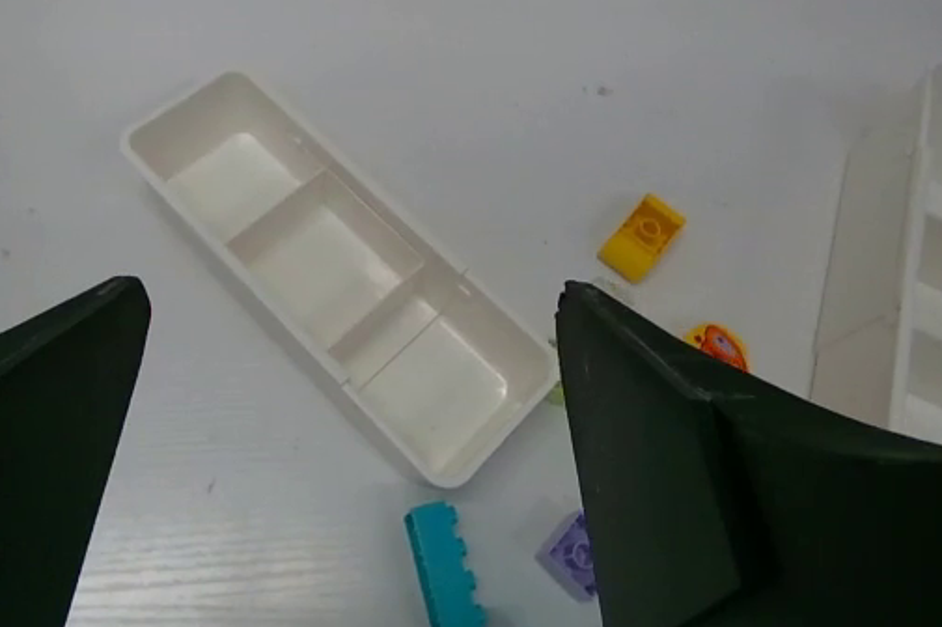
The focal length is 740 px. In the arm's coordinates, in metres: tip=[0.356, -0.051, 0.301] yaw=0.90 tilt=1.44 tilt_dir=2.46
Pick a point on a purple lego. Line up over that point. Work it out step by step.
Purple lego: at (566, 555)
Where the gripper would land: (303, 528)
Offset right in the picture ≈ 0.138 m
Offset up in the picture ≈ -0.012 m
Picture right, in the arm's axes = (cos(yaw), sin(yaw)) = (cos(0.90), sin(0.90)) = (0.622, 0.783)
Picture up, in the arm's axes = (-sin(yaw), cos(yaw)) = (-0.783, 0.622)
Move = offset right · picture right + offset up · picture up = 0.138 · (0.622, 0.783) + (-0.012) · (-0.783, 0.622) = (0.095, 0.101) m
Target = tip + move = (0.356, -0.051) + (0.095, 0.101) = (0.451, 0.050) m
Length of the move = √(0.095² + 0.101²) = 0.139 m
Lined up to begin with (within 0.02 m)? 0.139 ≥ 0.02, so no
